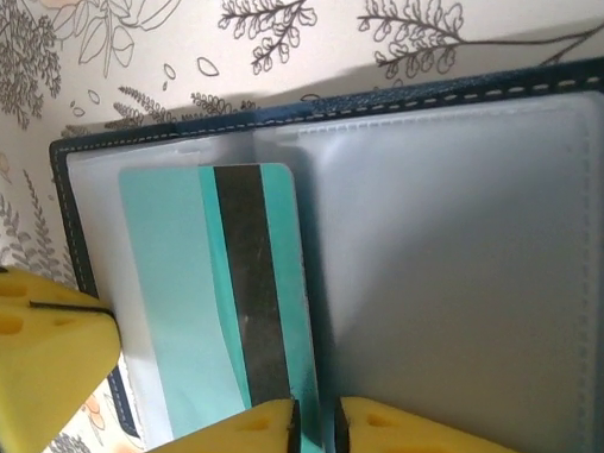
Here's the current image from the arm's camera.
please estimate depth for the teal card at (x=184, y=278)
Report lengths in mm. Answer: 117mm.
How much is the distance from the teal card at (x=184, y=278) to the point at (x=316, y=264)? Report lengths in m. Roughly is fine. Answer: Best guess: 0.04m.
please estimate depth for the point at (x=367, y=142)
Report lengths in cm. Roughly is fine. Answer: About 8cm from the camera.
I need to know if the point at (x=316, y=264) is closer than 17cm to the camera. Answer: Yes.
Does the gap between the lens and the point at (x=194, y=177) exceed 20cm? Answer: No.
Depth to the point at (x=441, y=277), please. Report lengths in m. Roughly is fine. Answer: Close to 0.08m.
